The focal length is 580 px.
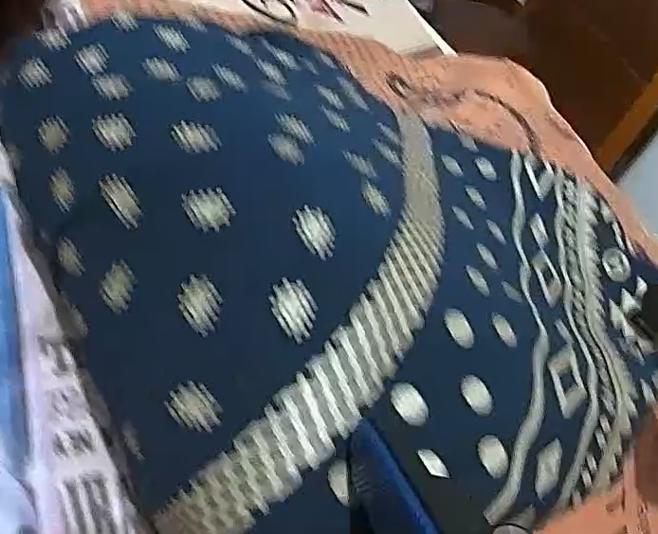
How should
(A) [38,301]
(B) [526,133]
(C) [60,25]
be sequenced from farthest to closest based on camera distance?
(B) [526,133]
(C) [60,25]
(A) [38,301]

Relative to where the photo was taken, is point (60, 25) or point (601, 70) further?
point (601, 70)

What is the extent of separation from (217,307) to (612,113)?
1969 mm

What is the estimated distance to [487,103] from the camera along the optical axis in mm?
418

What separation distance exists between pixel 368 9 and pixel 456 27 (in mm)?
1376

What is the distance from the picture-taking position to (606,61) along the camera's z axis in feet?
5.689

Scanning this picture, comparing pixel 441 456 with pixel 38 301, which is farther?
pixel 38 301

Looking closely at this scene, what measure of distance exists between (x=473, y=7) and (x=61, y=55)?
6.881 feet

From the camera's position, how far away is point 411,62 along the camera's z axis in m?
0.476

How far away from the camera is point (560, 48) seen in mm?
1889

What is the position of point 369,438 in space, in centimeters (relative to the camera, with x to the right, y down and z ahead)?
(0.9, 3.4, 11.2)

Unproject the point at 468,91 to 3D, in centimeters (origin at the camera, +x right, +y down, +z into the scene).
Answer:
(11.6, -13.5, 43.8)

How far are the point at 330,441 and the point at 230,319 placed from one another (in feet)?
0.124

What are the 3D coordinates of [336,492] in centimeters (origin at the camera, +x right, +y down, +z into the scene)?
(0.3, 4.9, 12.2)

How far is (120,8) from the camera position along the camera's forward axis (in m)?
0.318

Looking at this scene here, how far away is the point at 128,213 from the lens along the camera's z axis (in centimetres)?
15.3

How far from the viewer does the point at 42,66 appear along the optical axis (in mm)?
179

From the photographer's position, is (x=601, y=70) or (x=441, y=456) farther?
(x=601, y=70)

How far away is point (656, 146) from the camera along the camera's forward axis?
1174mm

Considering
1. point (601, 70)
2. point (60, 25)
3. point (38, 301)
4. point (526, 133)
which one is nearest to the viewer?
point (38, 301)

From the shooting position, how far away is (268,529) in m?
0.120

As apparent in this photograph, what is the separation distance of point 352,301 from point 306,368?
2.1 centimetres
